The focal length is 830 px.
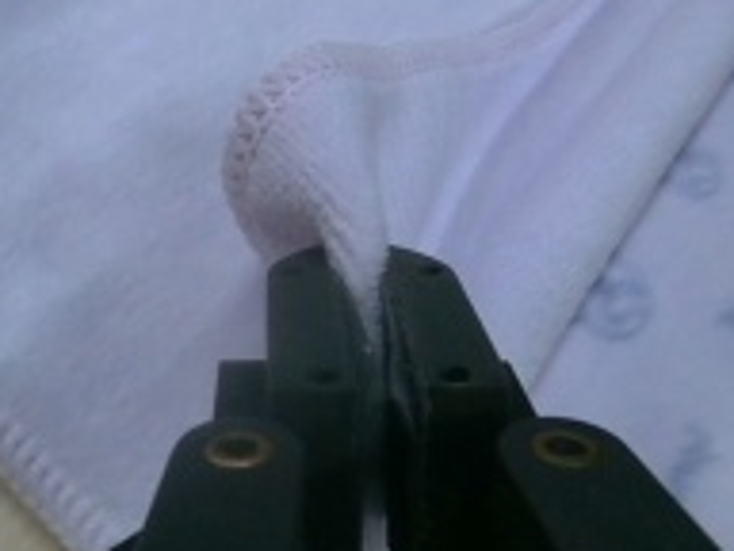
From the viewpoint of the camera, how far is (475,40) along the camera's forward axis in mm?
192

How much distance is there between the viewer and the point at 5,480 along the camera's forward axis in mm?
101

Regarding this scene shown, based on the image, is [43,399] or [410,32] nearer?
[43,399]

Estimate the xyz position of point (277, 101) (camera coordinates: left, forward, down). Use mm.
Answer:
(14, 123, -26)

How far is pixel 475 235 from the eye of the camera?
0.166 m

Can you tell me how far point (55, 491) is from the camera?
0.330ft

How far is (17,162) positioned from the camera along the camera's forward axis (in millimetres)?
131

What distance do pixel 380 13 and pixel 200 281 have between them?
3.47 inches

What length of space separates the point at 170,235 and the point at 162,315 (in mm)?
17

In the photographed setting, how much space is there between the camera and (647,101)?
19.9 cm

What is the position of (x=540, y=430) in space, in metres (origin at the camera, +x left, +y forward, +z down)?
(-0.015, 0.077, 0.014)

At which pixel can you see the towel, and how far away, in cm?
(40, 93), 14.2 cm

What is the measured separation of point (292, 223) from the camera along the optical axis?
121 mm

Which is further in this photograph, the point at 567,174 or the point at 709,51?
the point at 709,51

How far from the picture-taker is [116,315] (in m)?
0.124

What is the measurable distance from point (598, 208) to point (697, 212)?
0.041 m

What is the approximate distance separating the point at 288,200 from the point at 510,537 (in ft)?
0.208

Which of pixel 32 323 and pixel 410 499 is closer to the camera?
pixel 410 499
